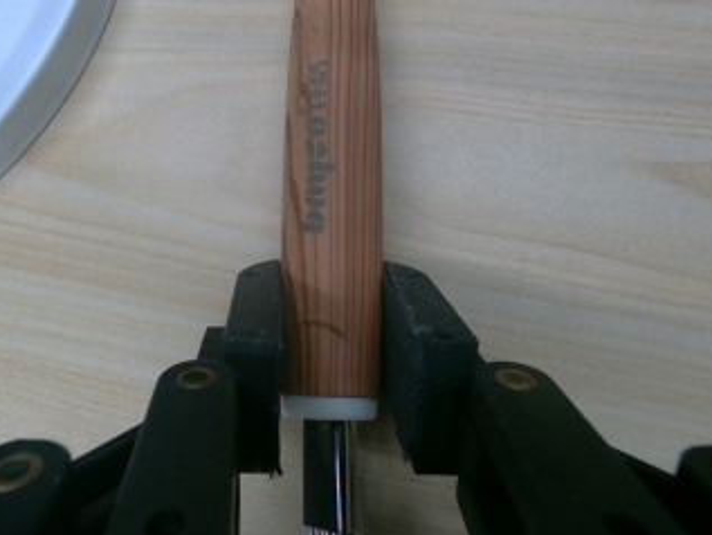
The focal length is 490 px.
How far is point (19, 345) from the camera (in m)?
0.12
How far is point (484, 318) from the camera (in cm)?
11.0
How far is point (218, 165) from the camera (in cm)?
12.5
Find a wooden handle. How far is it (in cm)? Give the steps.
Pixel: (331, 252)
Edges: (284, 198), (380, 198)
Span in pixels = 380 - 284 = 96 px
Physical span ≈ 1.7 cm
Depth = focal length * physical span / span in pixels = 490 * 1.7 / 96 = 8.7 cm
